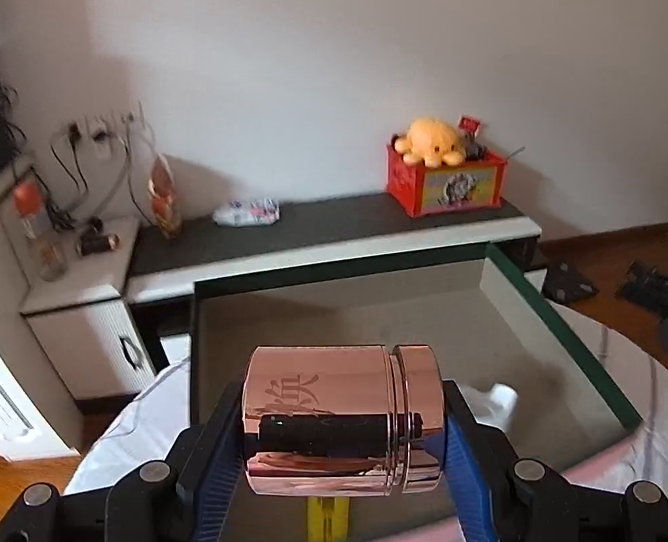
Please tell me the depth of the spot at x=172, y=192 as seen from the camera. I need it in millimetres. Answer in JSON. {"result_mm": 1102}
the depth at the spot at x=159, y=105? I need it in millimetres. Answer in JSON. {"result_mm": 1031}
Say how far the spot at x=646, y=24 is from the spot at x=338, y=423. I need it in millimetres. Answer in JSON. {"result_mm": 2096}
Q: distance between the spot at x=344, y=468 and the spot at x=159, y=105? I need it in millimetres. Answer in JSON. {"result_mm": 1176}
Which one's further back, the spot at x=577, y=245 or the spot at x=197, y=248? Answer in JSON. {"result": "spot at x=577, y=245"}
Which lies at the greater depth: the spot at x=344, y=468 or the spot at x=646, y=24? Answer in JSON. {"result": "spot at x=646, y=24"}
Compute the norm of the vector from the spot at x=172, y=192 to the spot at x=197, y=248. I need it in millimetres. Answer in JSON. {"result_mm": 182}
